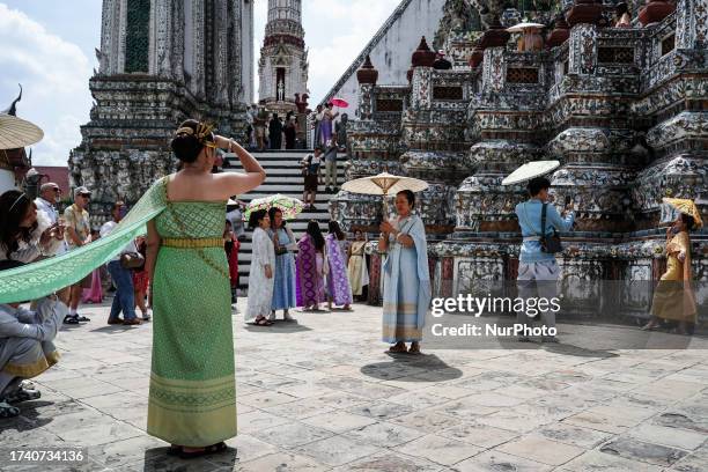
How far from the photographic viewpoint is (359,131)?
1345 cm

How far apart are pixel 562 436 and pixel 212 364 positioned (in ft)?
6.53

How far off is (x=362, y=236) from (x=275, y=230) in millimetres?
3341

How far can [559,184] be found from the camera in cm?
894

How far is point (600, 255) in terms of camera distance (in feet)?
28.3

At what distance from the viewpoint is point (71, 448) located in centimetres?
328

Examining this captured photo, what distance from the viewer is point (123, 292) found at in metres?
8.22

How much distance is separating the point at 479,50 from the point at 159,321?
10.0m

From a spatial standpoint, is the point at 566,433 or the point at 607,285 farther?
the point at 607,285

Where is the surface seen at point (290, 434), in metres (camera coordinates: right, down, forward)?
(-0.36, 1.13, 3.51)

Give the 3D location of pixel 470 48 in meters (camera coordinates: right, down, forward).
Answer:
(3.29, -5.32, 17.41)

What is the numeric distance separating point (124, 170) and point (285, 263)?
722 centimetres

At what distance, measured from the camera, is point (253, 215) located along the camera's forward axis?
28.5 feet

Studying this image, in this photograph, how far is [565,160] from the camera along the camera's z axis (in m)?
9.38

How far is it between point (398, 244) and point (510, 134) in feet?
17.6

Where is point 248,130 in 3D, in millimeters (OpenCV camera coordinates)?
(-3439, -3439, 19969)

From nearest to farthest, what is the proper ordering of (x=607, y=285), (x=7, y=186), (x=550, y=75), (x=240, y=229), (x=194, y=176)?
1. (x=194, y=176)
2. (x=7, y=186)
3. (x=607, y=285)
4. (x=550, y=75)
5. (x=240, y=229)

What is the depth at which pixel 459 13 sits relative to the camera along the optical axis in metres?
18.7

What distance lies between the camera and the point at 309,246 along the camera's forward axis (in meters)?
10.0

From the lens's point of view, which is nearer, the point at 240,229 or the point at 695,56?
the point at 695,56

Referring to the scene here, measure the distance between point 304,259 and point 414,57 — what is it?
4.69 meters

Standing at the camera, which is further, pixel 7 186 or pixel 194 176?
pixel 7 186

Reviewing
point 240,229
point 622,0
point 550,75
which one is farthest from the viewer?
point 622,0
